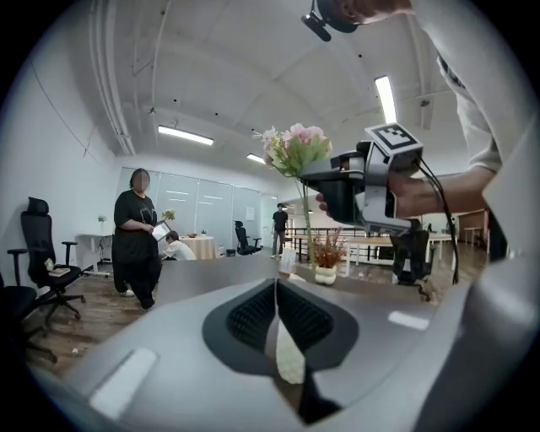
Can you tell if the surface at (253, 178) is closer to the camera than the flowers at (295, 148)?
=> no
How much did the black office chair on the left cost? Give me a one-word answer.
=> Unknown
Please tell me whether the surface at (315, 137) or the surface at (208, 270) is farther from the camera.
=> the surface at (208, 270)
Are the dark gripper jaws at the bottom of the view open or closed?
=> They look at least partly open, with a gap visible between them.
Is it the case that the surface at (166, 147) is closer to the camera than the surface at (213, 155)?
=> yes
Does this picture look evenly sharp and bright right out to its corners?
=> No, the wide fisheye view fades to black in the corners and the image looks somewhat soft.
